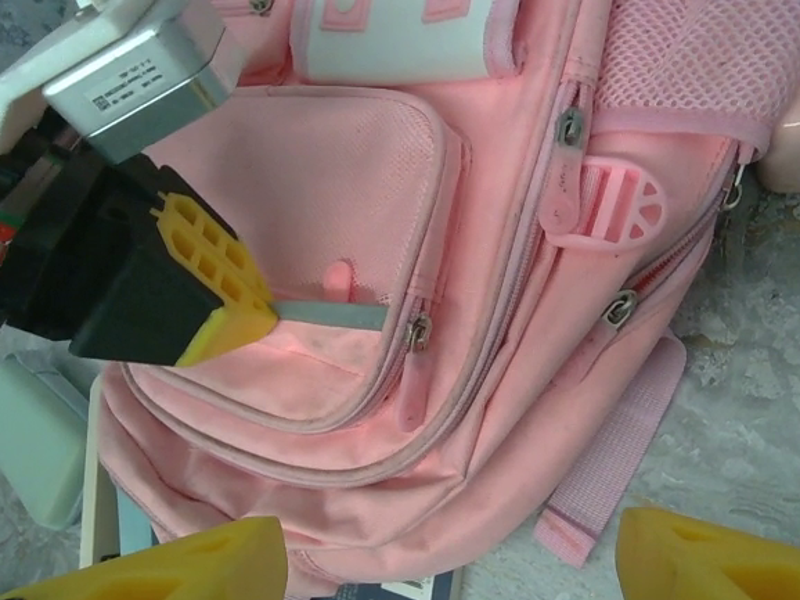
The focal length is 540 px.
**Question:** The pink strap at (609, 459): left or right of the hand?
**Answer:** right

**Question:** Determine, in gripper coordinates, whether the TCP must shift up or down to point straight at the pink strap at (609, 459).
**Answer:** down

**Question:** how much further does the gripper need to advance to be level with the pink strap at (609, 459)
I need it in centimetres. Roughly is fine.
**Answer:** 12 cm

